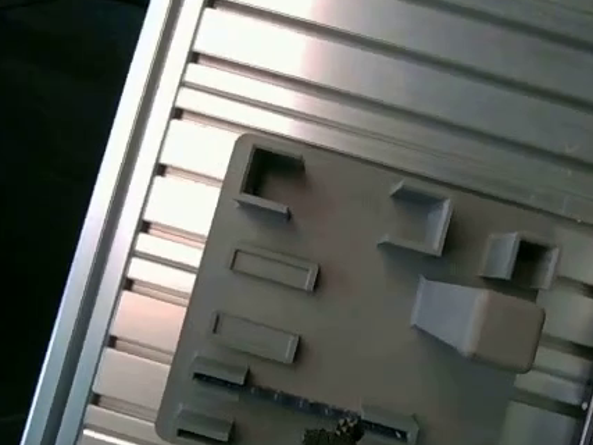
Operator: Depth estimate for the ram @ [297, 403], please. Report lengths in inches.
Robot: 13.8in.
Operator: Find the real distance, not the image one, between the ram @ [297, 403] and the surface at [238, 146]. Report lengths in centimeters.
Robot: It comes to 17.2cm.
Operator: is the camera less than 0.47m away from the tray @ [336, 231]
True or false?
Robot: True.
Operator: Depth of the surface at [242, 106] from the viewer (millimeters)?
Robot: Roughly 373mm.
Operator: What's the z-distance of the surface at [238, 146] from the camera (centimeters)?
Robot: It's 36.6cm away.
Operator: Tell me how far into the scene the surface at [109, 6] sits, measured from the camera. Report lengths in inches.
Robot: Roughly 47.1in from the viewpoint.
